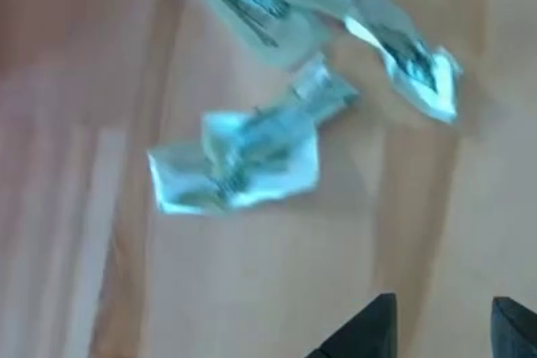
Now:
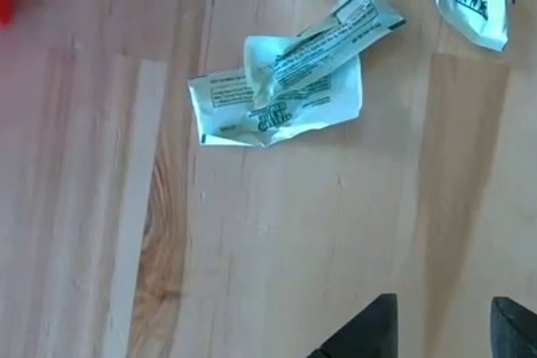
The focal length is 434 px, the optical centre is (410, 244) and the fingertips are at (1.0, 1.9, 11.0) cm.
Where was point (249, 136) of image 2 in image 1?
[208, 203]
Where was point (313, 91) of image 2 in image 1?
[271, 160]
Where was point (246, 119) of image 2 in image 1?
[205, 187]
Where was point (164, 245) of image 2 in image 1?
[120, 312]
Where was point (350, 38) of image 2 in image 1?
[308, 111]
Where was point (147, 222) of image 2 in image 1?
[102, 288]
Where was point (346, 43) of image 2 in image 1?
[304, 116]
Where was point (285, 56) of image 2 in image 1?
[244, 129]
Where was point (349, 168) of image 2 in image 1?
[306, 231]
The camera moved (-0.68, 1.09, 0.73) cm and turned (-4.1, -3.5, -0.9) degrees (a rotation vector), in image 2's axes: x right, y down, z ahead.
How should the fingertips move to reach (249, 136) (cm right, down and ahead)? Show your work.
In image 1: (208, 203)
Lens distortion: small
Without the rotation = (208, 203) rotated by (4.1, 3.5, 0.9) degrees = (239, 170)
Disparity in y = 170 - 136 = 34 px
Pixels from centre = 170 - 244 = -74 px
Depth = (focal length * move down - pixels from centre * move ahead) / disparity = (434 * 1.09 - (-74) * 0.73) / 34 = (473.06 - (-54.02)) / 34 = 527.08 / 34 = 15.5 cm
Right of the camera = (x - centre x) * depth / focal length = (249 - 410) * 15.5 / 434 = -5.8 cm
Down from the camera = (y - centre y) * depth / focal length = (136 - 244) * 15.5 / 434 = -3.9 cm
Offset = (right, down, depth) - fingertips = (-5.8, -3.9, 15.5) - (1.0, 1.9, 11.0) = (-6.8, -5.8, 4.5) cm
Is that point where the fingertips would close? no
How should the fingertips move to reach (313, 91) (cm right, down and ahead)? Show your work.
In image 1: (271, 160)
Lens distortion: small
Without the rotation = (271, 160) rotated by (4.1, 3.5, 0.9) degrees = (299, 127)
Disparity in y = 127 - 91 = 36 px
Pixels from centre = 127 - 244 = -117 px
Depth = (focal length * move down - pixels from centre * move ahead) / disparity = (434 * 1.09 - (-117) * 0.73) / 36 = (473.06 - (-85.41)) / 36 = 558.47 / 36 = 15.5 cm
Right of the camera = (x - centre x) * depth / focal length = (313 - 410) * 15.5 / 434 = -3.5 cm
Down from the camera = (y - centre y) * depth / focal length = (91 - 244) * 15.5 / 434 = -5.5 cm
Offset = (right, down, depth) - fingertips = (-3.5, -5.5, 15.5) - (1.0, 1.9, 11.0) = (-4.5, -7.4, 4.5) cm
Is that point where the fingertips would close? no
